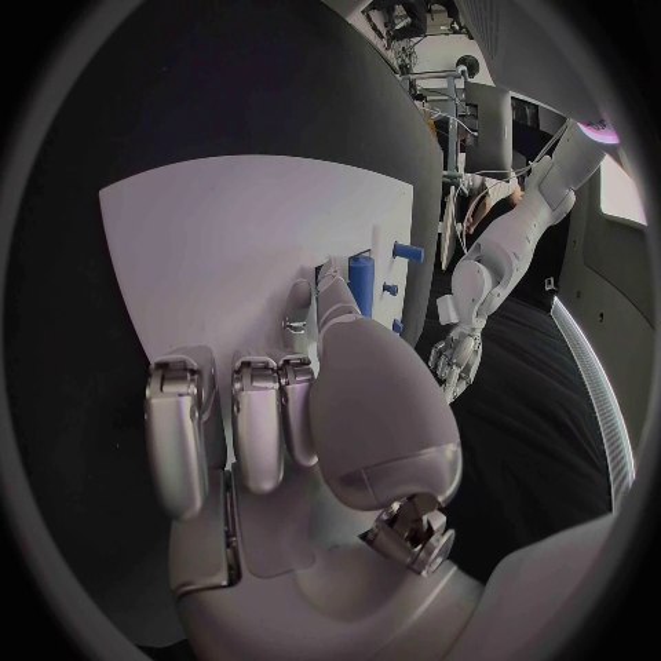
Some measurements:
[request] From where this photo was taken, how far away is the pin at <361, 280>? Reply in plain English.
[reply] The depth is 15.4 centimeters.
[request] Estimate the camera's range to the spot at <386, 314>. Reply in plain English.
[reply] Approximately 28.8 centimeters.
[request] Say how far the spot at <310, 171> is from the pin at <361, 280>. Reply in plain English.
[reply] About 8.1 centimeters.
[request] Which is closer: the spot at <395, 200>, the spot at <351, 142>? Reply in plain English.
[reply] The spot at <351, 142> is closest.
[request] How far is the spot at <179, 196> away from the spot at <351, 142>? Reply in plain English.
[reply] Roughly 15.4 centimeters in a straight line.
